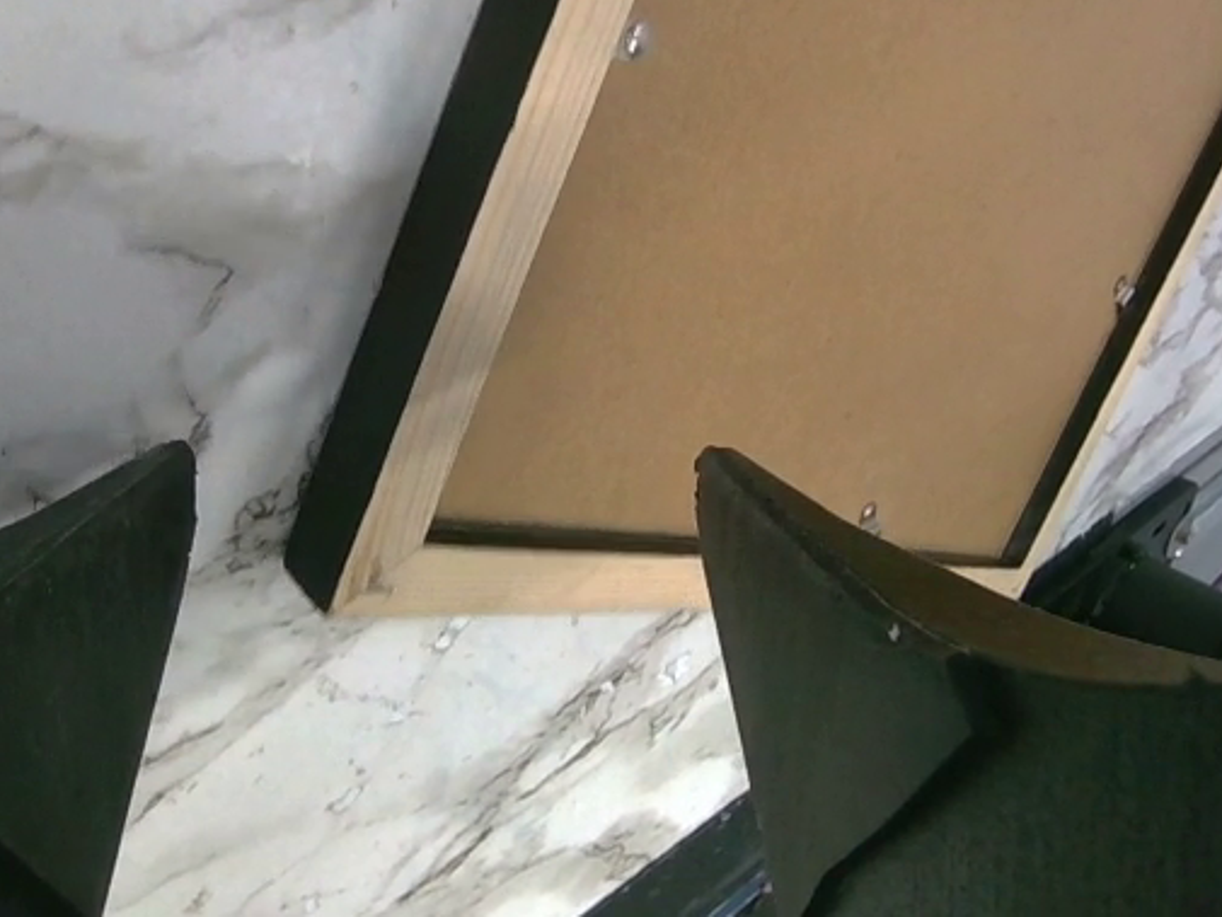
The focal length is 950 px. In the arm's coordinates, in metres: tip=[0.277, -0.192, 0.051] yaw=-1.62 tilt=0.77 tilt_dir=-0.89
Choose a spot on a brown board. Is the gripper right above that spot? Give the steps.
Brown board: at (944, 3)
Where the gripper would land: (361, 407)
Error right in the picture: about 0.164 m
Error up in the picture: about 0.064 m
Picture right, in the arm's axes = (cos(yaw), sin(yaw)) = (cos(-1.62), sin(-1.62)) = (-0.049, -0.999)
Picture up, in the arm's axes = (-sin(yaw), cos(yaw)) = (0.999, -0.049)
Move = error right * picture right + error up * picture up = 0.164 * (-0.049, -0.999) + 0.064 * (0.999, -0.049) = (0.056, -0.167) m
Goal = tip + move = (0.277, -0.192) + (0.056, -0.167) = (0.333, -0.359) m
Length of the move = sqrt(0.056^2 + (-0.167)^2) = 0.176 m
Lined up (within 0.02 m)? 0.176 >= 0.02, so no
